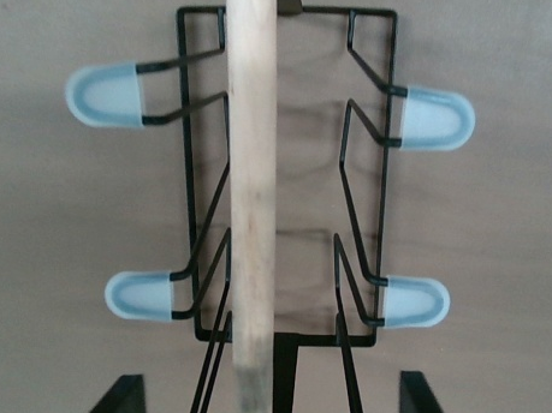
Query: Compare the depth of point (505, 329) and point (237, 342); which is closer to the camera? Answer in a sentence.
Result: It looks like point (237, 342) is nearer.
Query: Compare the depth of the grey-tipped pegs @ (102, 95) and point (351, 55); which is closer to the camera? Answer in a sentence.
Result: It looks like the grey-tipped pegs @ (102, 95) is nearer.
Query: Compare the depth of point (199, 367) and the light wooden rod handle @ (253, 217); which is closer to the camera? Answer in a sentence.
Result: It looks like the light wooden rod handle @ (253, 217) is nearer.
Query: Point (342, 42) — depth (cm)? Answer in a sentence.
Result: It's 28.2 centimetres away.
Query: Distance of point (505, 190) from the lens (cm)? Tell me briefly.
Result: Close to 30.0 centimetres.
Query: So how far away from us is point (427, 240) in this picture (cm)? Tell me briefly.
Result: Somewhere near 31.6 centimetres.
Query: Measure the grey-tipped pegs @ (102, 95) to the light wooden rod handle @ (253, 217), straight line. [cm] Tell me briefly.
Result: 6.4 centimetres or so.
